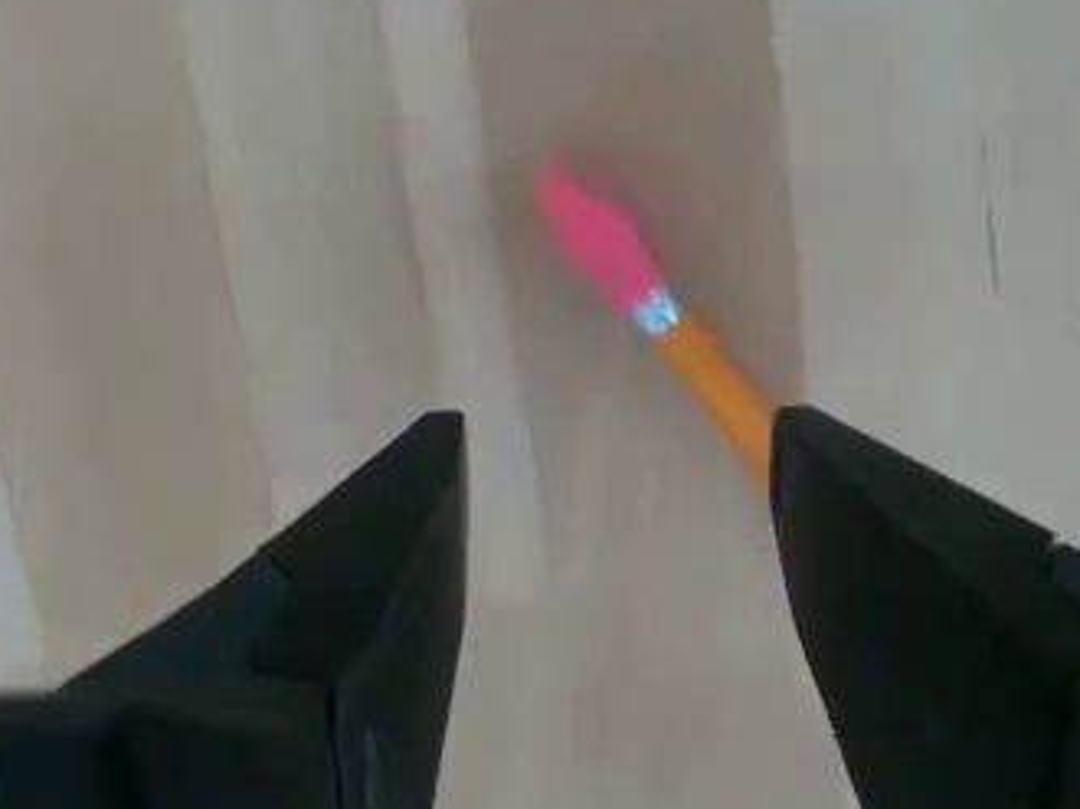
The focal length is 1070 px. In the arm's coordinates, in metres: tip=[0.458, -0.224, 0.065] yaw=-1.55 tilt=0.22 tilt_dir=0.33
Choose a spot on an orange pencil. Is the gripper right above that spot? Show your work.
Orange pencil: at (587, 221)
Where the gripper would land: (622, 324)
Error right in the picture ≈ -0.006 m
Error up in the picture ≈ 0.018 m
Picture right, in the arm's axes = (cos(yaw), sin(yaw)) = (cos(-1.55), sin(-1.55)) = (0.021, -1.000)
Picture up, in the arm's axes = (-sin(yaw), cos(yaw)) = (1.000, 0.021)
Move = error right × picture right + error up × picture up = -0.006 × (0.021, -1.000) + 0.018 × (1.000, 0.021) = (0.018, 0.006) m
New position = tip + move = (0.458, -0.224) + (0.018, 0.006) = (0.476, -0.218) m
Length of the move = √(0.018² + 0.006²) = 0.019 m
Lined up (within 0.02 m)? 0.019 < 0.02, so yes
